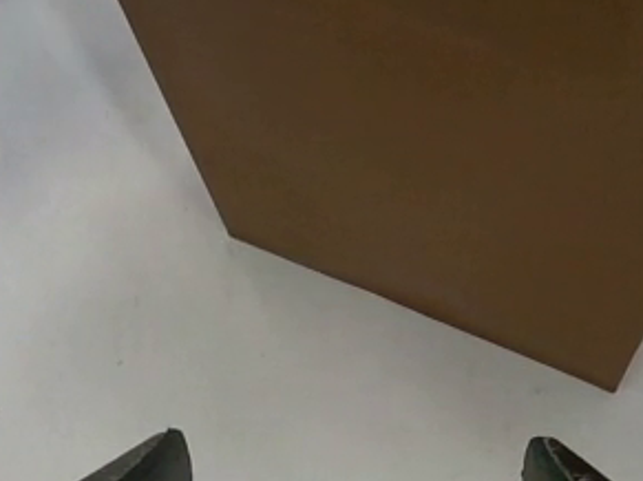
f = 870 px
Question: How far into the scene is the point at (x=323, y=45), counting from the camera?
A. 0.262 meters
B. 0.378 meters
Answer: A.

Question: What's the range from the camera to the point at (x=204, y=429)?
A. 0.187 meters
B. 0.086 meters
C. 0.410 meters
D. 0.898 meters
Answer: C.

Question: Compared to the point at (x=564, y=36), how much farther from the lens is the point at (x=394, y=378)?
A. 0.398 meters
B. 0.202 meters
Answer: B.

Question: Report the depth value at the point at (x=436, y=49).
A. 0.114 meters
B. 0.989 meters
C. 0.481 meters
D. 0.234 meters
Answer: D.

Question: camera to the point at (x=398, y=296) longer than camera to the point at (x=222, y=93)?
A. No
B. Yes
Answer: B.

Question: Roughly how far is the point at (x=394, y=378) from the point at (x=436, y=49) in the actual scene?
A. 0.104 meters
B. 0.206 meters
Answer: B.

